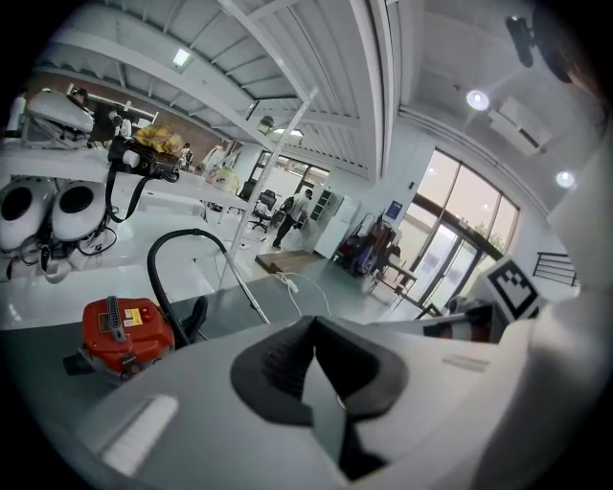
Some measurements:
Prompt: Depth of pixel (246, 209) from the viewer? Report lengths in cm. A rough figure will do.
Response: 93 centimetres

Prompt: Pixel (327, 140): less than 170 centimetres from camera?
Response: No

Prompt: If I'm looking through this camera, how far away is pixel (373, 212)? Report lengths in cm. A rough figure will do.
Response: 361 centimetres

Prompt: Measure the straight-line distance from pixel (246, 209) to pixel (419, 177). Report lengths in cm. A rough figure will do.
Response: 435 centimetres

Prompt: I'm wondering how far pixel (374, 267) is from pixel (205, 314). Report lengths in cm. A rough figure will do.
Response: 359 centimetres

